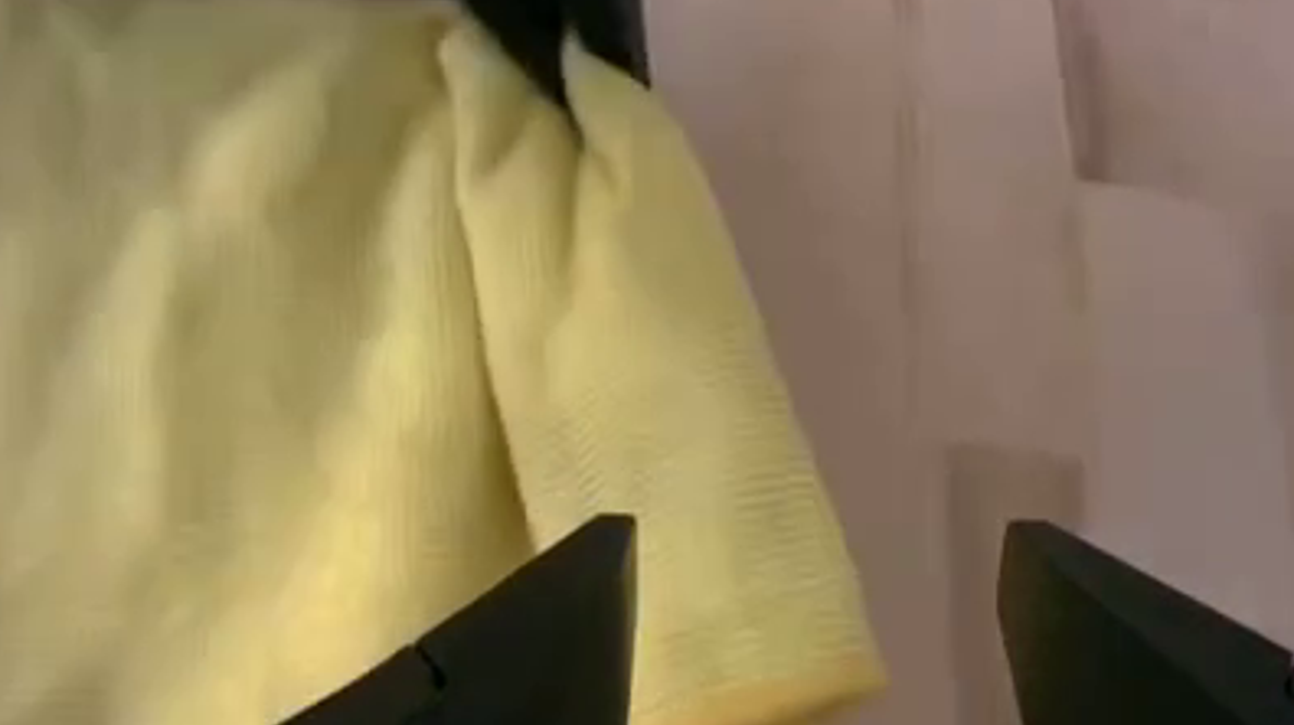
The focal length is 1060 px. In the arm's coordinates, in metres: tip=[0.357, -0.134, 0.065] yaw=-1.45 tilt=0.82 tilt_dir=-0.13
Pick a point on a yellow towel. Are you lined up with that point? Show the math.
Yellow towel: pixel (207, 328)
Going straight down, the gripper lands at: (730, 656)
Gap right in the picture ≈ -0.085 m
Gap up in the picture ≈ 0.055 m
Picture right, in the arm's axes = (cos(yaw), sin(yaw)) = (cos(-1.45), sin(-1.45)) = (0.121, -0.993)
Picture up, in the arm's axes = (-sin(yaw), cos(yaw)) = (0.993, 0.121)
Move = gap right * picture right + gap up * picture up = -0.085 * (0.121, -0.993) + 0.055 * (0.993, 0.121) = (0.044, 0.091) m
New position = tip + move = (0.357, -0.134) + (0.044, 0.091) = (0.401, -0.043) m
Length of the move = sqrt(0.044^2 + 0.091^2) = 0.101 m
Lined up (within 0.02 m)? 0.101 >= 0.02, so no
